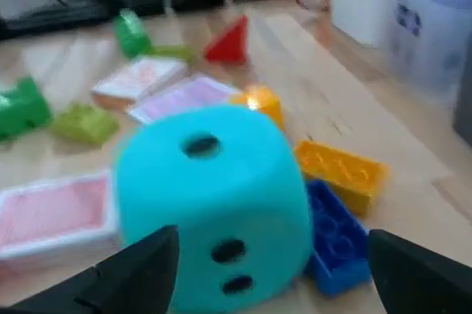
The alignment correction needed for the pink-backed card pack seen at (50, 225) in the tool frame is 132 millimeters left and 40 millimeters down.
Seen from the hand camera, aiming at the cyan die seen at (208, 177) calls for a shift up.
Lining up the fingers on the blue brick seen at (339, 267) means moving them 37 millimeters right and 42 millimeters down.
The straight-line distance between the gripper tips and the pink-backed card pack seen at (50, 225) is 163 millimeters.
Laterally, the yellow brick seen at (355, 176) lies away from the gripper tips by 60 millimeters right.
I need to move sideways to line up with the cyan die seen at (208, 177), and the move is 25 millimeters left.
